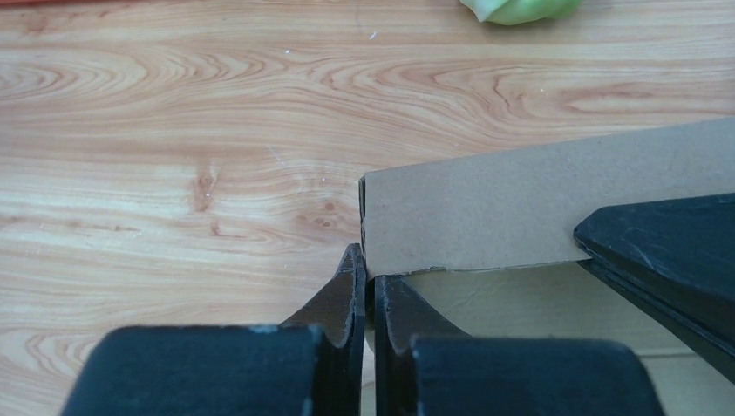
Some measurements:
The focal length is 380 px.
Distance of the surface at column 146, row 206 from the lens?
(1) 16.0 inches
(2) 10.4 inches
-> 2
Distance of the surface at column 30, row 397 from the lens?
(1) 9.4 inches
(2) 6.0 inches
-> 1
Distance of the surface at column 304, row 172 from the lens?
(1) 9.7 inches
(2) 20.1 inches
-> 1
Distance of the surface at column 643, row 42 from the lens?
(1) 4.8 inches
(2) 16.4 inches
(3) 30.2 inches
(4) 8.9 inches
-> 4
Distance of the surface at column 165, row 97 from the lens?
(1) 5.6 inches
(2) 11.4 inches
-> 2
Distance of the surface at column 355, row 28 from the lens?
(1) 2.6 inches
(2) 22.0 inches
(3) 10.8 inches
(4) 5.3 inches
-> 3
